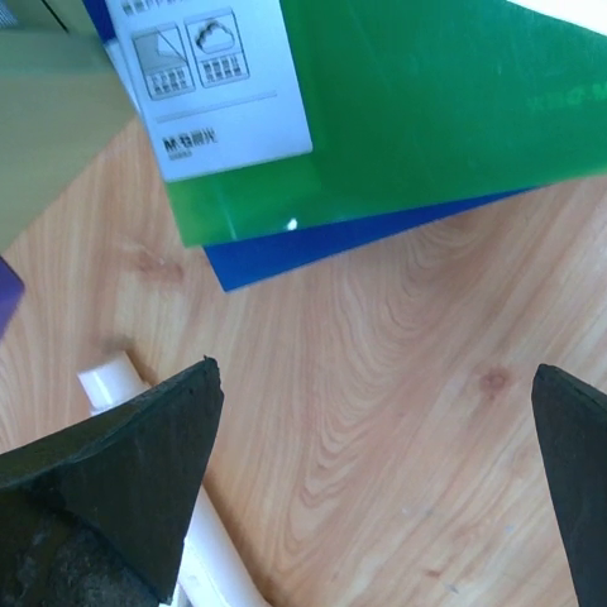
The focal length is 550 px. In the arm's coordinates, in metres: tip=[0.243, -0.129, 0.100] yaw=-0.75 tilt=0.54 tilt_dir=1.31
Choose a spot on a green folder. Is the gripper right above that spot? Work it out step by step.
Green folder: at (481, 98)
Spot straight below the gripper: (436, 266)
Gap right in the picture ≈ 0.017 m
Gap up in the picture ≈ 0.069 m
Picture right, in the arm's axes = (cos(yaw), sin(yaw)) = (cos(-0.75), sin(-0.75)) = (0.732, -0.682)
Picture up, in the arm's axes = (-sin(yaw), cos(yaw)) = (0.682, 0.732)
Move = gap right × picture right + gap up × picture up = 0.017 × (0.732, -0.682) + 0.069 × (0.682, 0.732) = (0.060, 0.039) m
Target = tip + move = (0.243, -0.129) + (0.060, 0.039) = (0.303, -0.090) m
Length of the move = √(0.060² + 0.039²) = 0.072 m
Lined up (within 0.02 m)? 0.072 ≥ 0.02, so no
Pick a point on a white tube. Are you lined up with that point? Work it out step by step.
White tube: at (213, 563)
Spot straight below the gripper: (436, 266)
Gap right in the picture ≈ -0.112 m
Gap up in the picture ≈ -0.182 m
Picture right, in the arm's axes = (cos(yaw), sin(yaw)) = (cos(-0.75), sin(-0.75)) = (0.732, -0.682)
Picture up, in the arm's axes = (-sin(yaw), cos(yaw)) = (0.682, 0.732)
Move = gap right × picture right + gap up × picture up = -0.112 × (0.732, -0.682) + (-0.182) × (0.682, 0.732) = (-0.206, -0.057) m
Target = tip + move = (0.243, -0.129) + (-0.206, -0.057) = (0.037, -0.186) m
Length of the move = √((-0.206)² + (-0.057)²) = 0.214 m
Lined up (within 0.02 m)? 0.214 ≥ 0.02, so no
